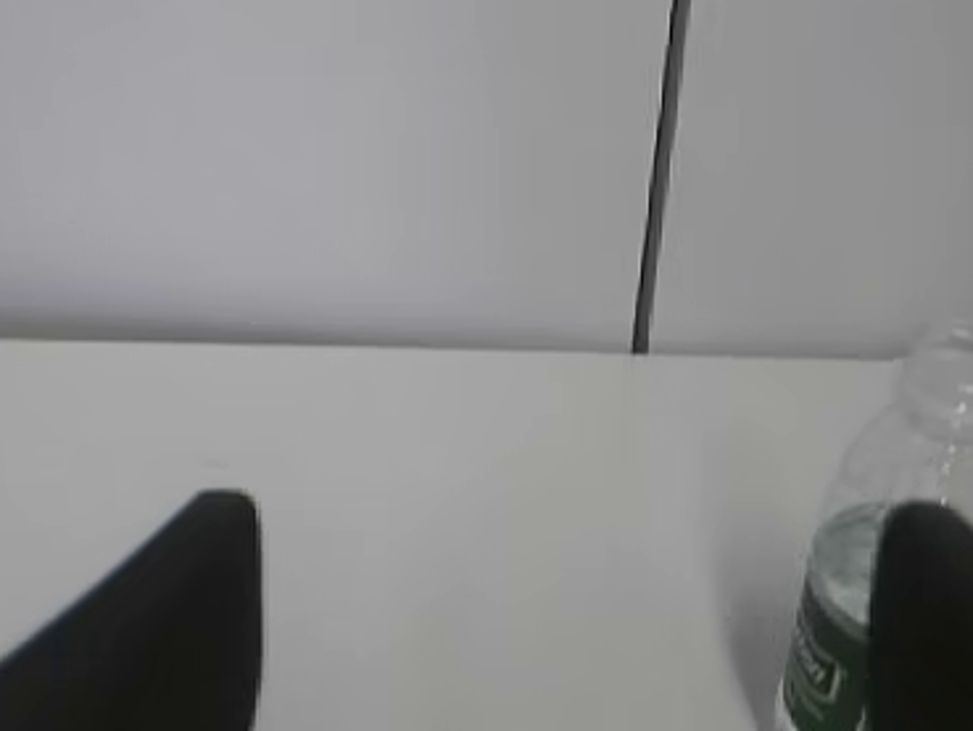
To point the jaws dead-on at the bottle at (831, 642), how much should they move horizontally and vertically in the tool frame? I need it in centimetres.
right: 8.0 centimeters and down: 19.2 centimeters
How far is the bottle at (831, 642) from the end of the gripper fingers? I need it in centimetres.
30.4 centimeters
